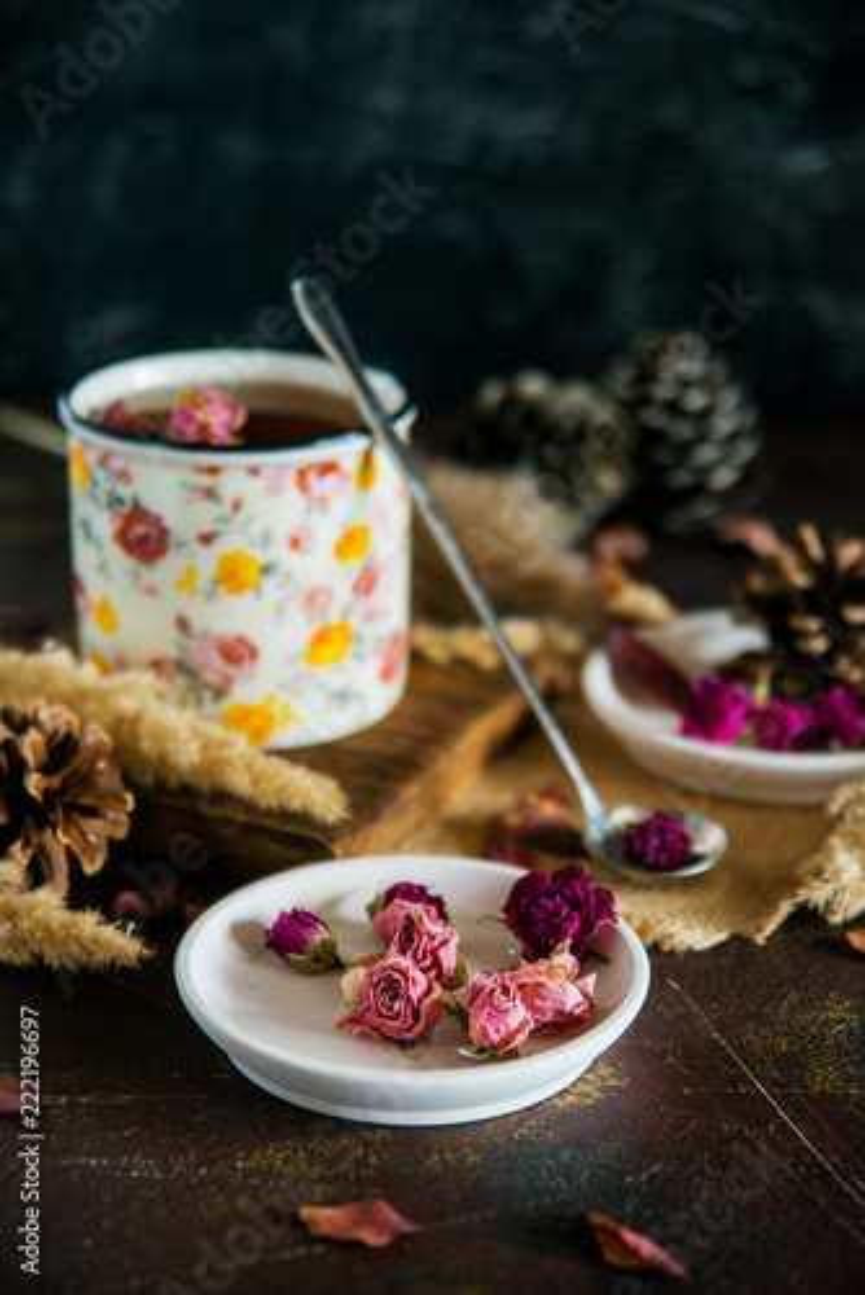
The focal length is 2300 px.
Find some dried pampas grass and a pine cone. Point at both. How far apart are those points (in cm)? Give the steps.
Dried pampas grass: pixel (503, 547), depth ≈ 67.8 cm
Pine cone: pixel (685, 431), depth ≈ 74.5 cm
Offset across the image ≈ 7.3 cm
Depth offset = 74.5 - 67.8 = 6.7 cm
Total distance = √(offset across the image² + depth offset²) = √(7.3² + 6.7²) = 9.9 cm
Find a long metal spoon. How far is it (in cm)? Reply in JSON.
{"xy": [449, 547], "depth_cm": 56.4}
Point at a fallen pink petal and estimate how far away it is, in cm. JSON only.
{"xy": [356, 1221], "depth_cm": 42.4}
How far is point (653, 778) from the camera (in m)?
0.58
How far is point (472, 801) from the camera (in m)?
0.57
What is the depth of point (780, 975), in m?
0.50
